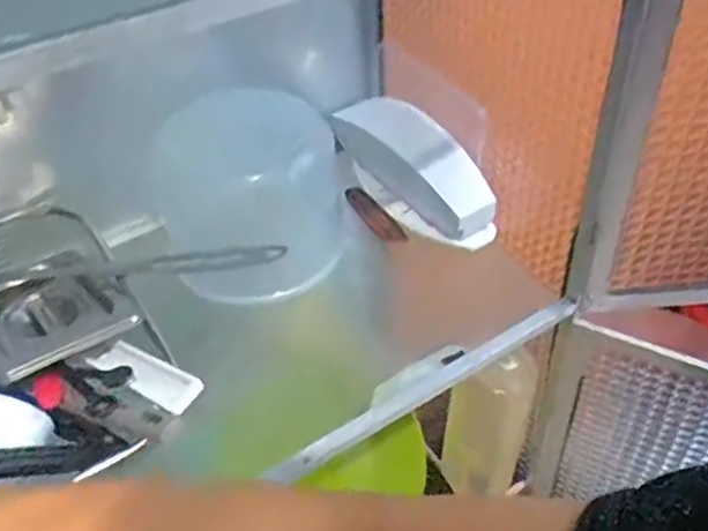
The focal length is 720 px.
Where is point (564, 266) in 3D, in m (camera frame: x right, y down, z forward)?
(0.177, 0.000, 0.599)

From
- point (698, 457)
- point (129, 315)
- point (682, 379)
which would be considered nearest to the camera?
point (129, 315)

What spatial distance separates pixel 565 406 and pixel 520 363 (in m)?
0.061

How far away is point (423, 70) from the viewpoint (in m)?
0.692

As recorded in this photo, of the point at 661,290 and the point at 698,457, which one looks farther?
the point at 698,457

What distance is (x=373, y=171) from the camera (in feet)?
2.429

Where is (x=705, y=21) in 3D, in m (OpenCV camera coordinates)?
(0.202, -0.140, 0.406)

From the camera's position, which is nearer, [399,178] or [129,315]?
[129,315]

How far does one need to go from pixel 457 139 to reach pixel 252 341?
0.892ft

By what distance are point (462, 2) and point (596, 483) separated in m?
0.488

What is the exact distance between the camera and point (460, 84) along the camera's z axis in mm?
656

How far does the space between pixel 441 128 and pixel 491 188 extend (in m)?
0.078

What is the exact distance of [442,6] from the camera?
63.2cm

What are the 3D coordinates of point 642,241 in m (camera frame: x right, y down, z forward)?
(0.222, -0.018, 0.546)

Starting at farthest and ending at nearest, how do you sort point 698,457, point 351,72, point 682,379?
point 351,72 → point 698,457 → point 682,379

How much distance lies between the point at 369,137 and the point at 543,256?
21.7cm

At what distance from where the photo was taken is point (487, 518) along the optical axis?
287 millimetres

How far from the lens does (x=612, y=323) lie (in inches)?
23.86

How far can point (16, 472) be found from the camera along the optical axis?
0.457 metres

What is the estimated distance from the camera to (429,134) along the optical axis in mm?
700

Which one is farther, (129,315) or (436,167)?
(436,167)

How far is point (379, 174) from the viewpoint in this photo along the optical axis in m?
0.735

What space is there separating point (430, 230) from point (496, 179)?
0.265ft
